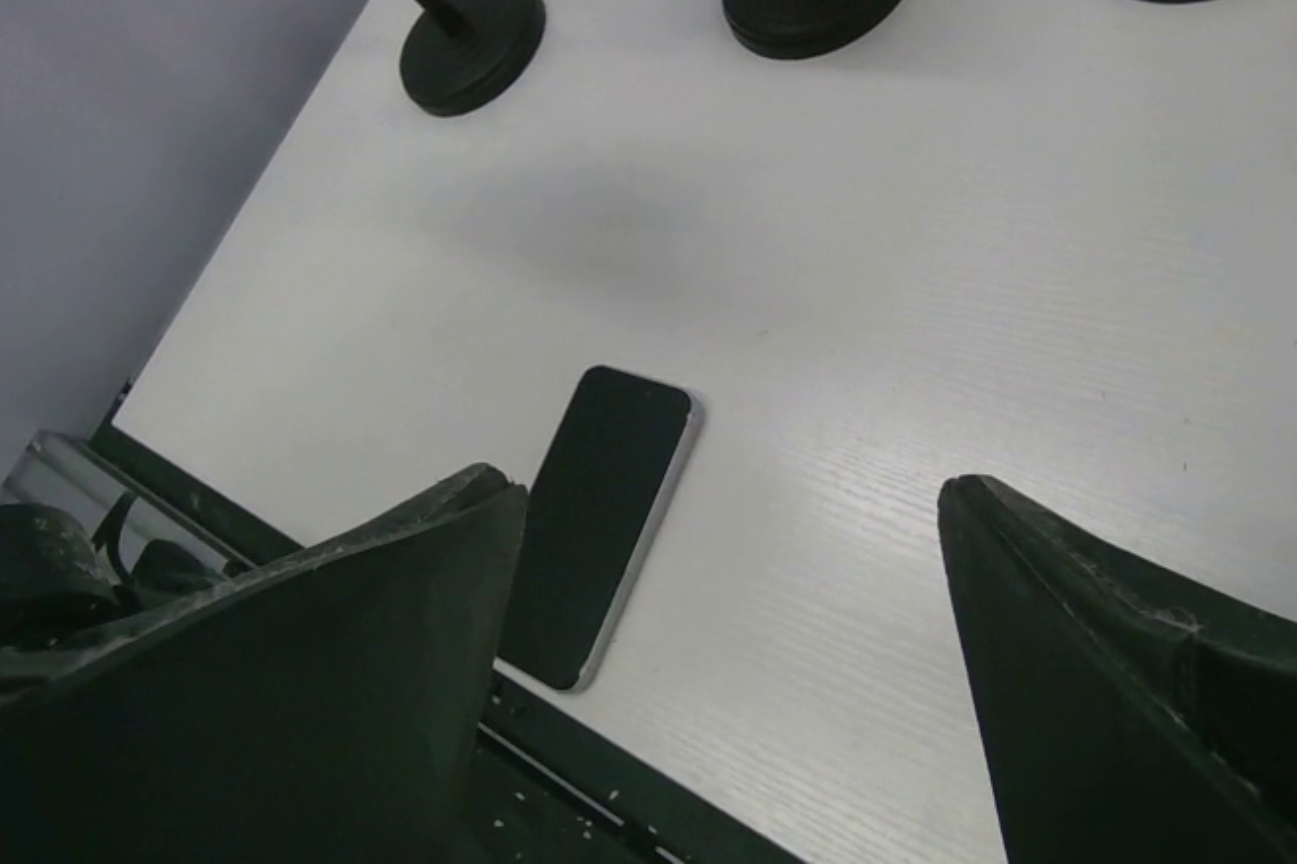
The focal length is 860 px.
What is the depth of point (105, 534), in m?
0.546
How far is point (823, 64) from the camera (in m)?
0.454
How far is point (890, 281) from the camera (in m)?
0.390
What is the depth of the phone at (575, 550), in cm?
39.5
